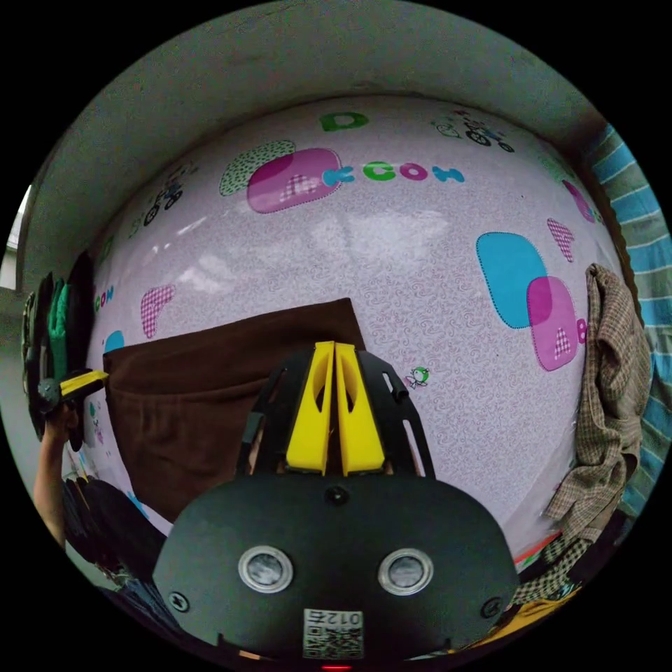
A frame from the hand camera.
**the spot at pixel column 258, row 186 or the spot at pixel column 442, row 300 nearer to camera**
the spot at pixel column 442, row 300

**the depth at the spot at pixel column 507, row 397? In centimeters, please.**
17.3 centimeters

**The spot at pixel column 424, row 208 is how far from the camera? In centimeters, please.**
19.5 centimeters

